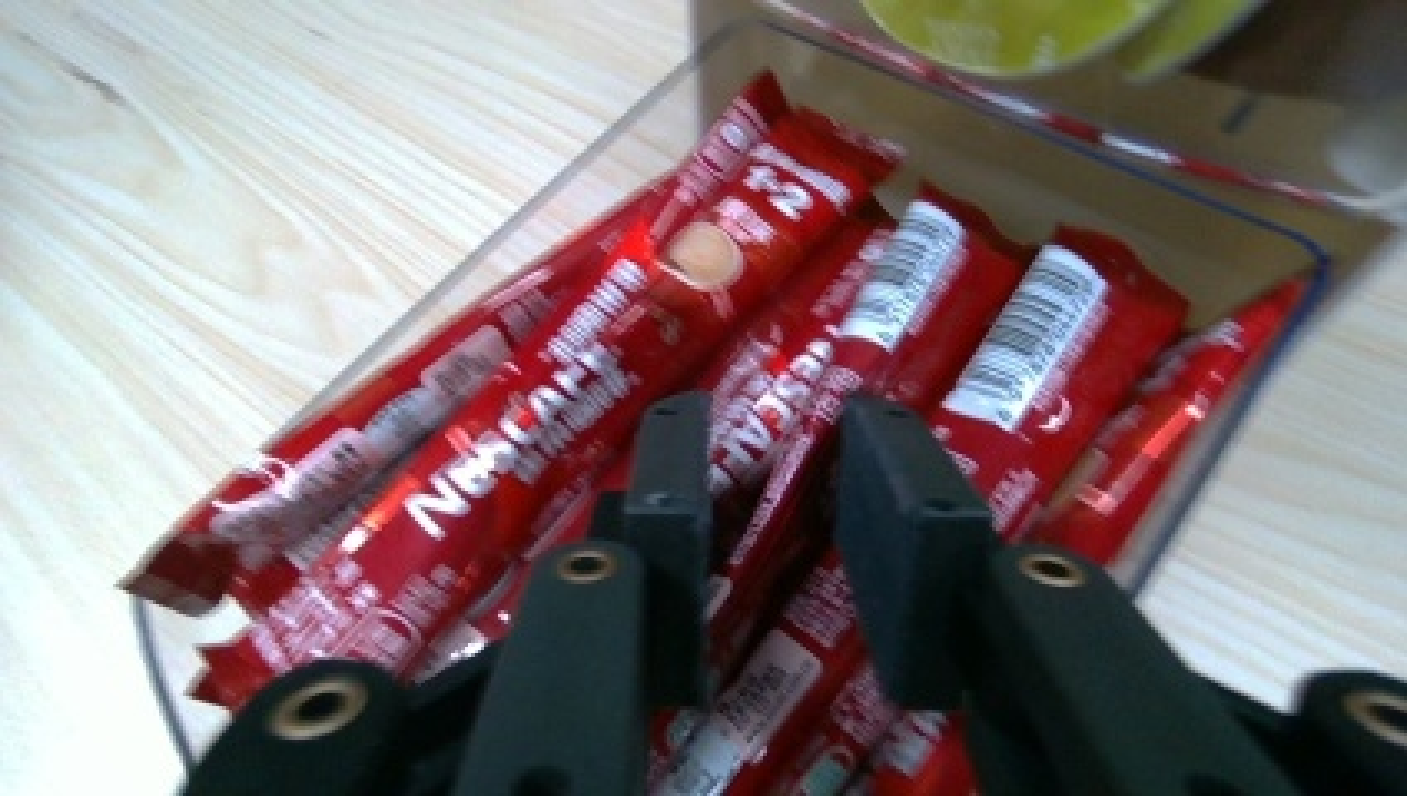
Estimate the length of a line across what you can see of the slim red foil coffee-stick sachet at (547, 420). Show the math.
Real size ≈ 2.3 cm
Opposite edges: (500, 373), (596, 470)
Size in the image = sqrt((596 - 500)^2 + (470 - 373)^2) = 136 px
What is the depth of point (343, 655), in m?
0.10
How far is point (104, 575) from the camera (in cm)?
17.9
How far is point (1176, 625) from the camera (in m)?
0.16
